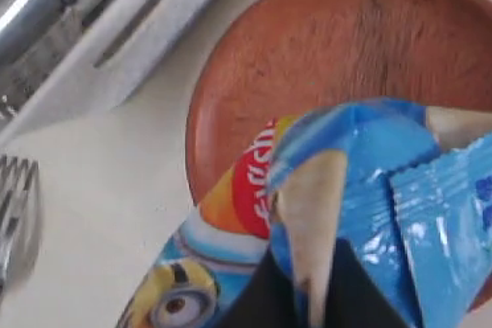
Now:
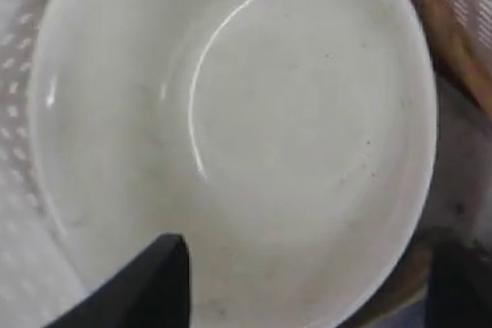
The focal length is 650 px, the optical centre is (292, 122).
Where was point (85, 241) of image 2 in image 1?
out of view
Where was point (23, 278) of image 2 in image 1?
out of view
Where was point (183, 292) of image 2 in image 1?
on the gripper
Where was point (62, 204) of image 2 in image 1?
out of view
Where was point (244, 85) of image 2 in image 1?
out of view
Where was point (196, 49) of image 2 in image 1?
out of view
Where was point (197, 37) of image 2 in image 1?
out of view
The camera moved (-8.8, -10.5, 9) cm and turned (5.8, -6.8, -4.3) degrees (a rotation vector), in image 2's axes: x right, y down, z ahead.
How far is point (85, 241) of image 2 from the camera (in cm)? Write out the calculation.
Match in image 1: out of view, so can't triangulate
Estimated depth ≈ 19.9 cm
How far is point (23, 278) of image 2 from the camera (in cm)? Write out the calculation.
Match in image 1: out of view, so can't triangulate
Estimated depth ≈ 21.1 cm
